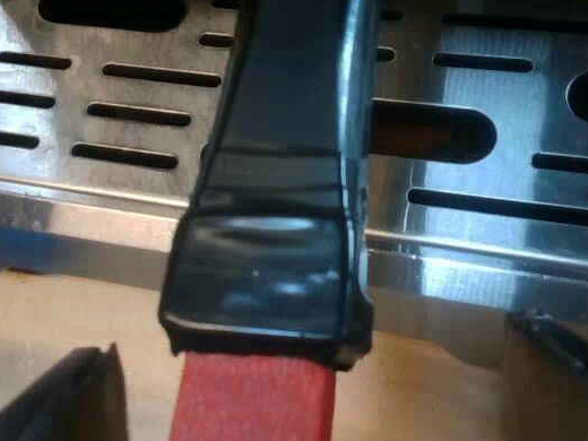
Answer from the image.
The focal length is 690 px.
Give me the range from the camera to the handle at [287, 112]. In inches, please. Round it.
4
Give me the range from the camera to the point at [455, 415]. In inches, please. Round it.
9
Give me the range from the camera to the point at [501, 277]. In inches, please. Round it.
7
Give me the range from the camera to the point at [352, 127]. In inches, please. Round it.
4
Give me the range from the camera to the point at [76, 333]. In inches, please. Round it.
10
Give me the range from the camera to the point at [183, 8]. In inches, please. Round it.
10
